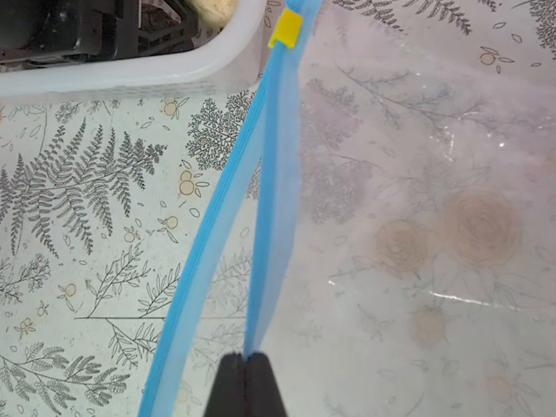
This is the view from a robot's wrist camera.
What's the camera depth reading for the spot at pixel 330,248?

Roughly 26.3 centimetres.

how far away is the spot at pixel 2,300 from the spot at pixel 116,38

Roughly 22.4 centimetres.

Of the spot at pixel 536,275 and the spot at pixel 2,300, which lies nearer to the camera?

The spot at pixel 536,275.

